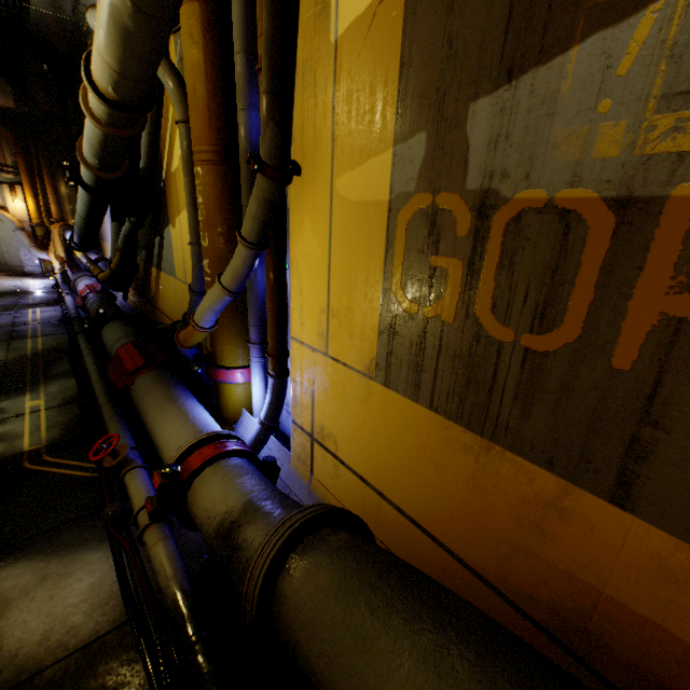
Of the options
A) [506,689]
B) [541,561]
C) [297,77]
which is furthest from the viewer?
[297,77]

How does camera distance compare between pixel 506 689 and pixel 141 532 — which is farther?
pixel 141 532

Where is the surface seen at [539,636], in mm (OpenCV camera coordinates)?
(1205, 1806, 2137)

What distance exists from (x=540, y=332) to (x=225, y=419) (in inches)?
189

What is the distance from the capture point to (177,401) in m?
4.69

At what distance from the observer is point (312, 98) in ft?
9.25

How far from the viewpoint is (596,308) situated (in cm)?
159

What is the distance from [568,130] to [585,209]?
14.2 inches

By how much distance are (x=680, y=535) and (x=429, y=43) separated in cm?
278

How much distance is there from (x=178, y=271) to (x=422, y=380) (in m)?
5.89

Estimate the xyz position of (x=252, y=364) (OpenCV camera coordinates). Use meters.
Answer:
(-1.30, 0.28, 4.86)

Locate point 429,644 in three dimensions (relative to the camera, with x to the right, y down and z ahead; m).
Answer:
(0.35, 1.23, 1.42)

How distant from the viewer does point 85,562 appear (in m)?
3.33

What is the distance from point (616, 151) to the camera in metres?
1.44

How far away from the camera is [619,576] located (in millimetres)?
1729

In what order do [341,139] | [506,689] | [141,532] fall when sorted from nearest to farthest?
[506,689]
[341,139]
[141,532]

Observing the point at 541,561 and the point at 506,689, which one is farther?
the point at 541,561

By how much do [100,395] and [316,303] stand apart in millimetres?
4668

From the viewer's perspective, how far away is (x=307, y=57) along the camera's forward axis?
2766 mm

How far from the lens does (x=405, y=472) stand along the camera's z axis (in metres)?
2.79

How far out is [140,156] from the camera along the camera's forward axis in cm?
611

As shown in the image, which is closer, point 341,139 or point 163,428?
point 341,139

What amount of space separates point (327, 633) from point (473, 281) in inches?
78.3
